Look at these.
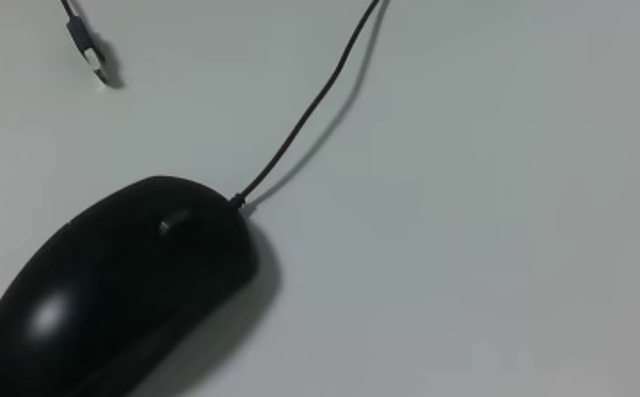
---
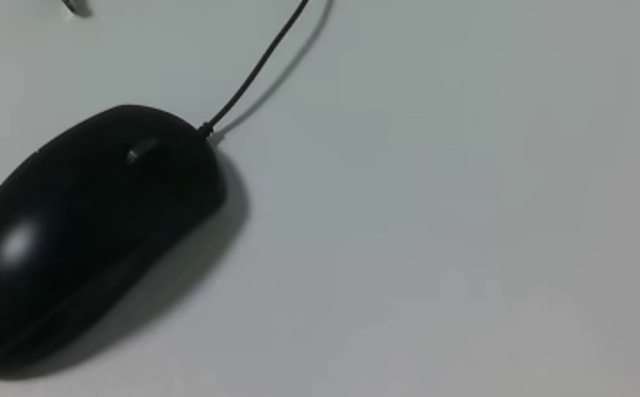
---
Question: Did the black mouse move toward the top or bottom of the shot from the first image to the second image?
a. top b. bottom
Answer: a.

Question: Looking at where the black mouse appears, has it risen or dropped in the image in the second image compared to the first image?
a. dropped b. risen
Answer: b.

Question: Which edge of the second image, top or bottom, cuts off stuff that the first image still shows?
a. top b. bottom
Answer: a.

